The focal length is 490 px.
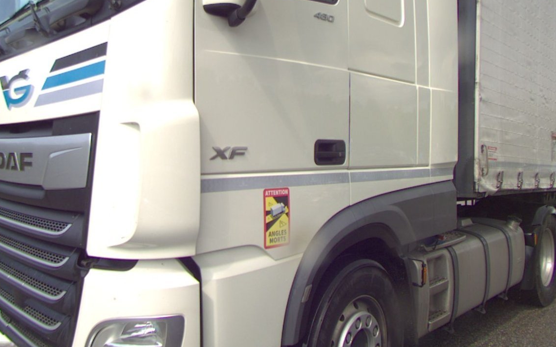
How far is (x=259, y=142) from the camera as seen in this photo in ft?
6.14

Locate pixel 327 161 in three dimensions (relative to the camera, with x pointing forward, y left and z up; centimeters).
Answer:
(237, -23, 6)

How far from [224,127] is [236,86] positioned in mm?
187

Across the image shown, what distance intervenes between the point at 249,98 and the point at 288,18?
613 millimetres

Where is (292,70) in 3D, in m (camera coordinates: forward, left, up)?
(2.05, -0.06, 0.42)

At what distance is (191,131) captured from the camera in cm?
198

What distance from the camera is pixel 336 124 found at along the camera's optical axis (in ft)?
8.20

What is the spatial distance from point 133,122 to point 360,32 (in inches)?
54.3

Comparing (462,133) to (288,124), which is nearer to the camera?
(288,124)

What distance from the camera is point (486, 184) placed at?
13.2 feet

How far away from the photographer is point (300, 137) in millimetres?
2171

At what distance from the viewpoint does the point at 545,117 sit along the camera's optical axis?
517 centimetres

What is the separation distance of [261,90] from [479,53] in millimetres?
2760

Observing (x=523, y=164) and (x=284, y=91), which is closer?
(x=284, y=91)

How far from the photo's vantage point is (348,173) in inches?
99.7

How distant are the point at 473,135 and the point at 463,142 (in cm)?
40

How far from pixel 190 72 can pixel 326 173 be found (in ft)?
3.05

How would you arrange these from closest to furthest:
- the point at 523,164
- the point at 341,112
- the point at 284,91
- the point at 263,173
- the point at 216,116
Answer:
the point at 216,116, the point at 284,91, the point at 263,173, the point at 341,112, the point at 523,164

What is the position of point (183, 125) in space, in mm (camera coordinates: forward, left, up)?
(1952, 388, 191)

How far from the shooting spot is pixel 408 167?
9.77ft

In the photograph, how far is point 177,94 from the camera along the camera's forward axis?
1787 millimetres

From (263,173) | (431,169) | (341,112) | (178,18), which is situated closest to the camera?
(178,18)

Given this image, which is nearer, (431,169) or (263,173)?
(263,173)
